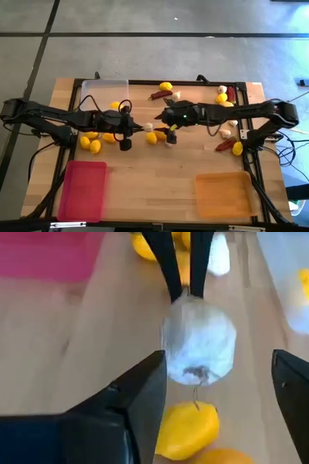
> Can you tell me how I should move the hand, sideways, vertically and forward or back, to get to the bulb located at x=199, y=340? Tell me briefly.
It needs 0.7 centimetres left, 0.2 centimetres up and 1.9 centimetres forward.
